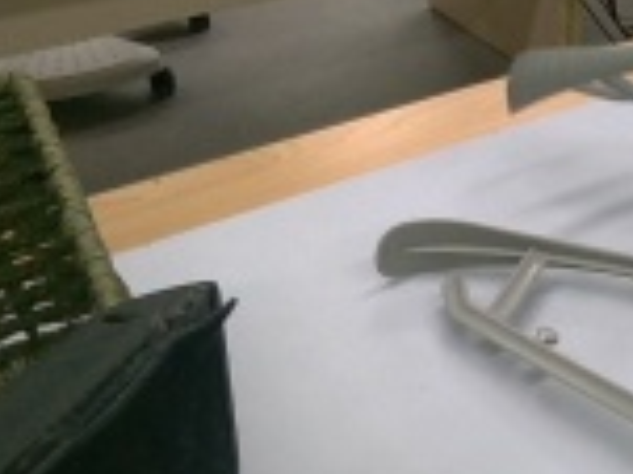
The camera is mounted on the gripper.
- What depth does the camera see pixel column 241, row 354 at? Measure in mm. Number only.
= 397
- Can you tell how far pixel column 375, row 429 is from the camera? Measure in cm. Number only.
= 34.8
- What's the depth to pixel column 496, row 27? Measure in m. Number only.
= 2.017
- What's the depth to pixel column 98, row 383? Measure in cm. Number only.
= 7.9
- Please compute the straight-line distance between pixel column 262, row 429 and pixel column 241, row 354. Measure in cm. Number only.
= 4.6
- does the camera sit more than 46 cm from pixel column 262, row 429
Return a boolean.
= false
